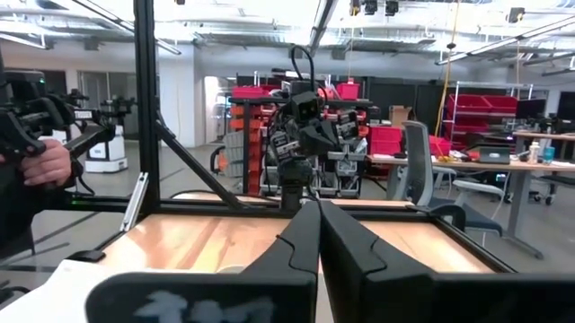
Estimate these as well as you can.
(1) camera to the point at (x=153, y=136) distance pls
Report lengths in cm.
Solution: 67.8
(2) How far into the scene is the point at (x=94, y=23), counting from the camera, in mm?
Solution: 4539
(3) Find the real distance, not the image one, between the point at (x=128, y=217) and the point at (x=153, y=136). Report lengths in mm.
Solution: 192
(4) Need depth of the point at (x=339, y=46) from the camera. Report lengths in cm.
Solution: 468.8
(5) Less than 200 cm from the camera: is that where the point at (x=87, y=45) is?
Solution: Nope
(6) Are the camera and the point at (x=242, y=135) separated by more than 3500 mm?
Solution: Nope
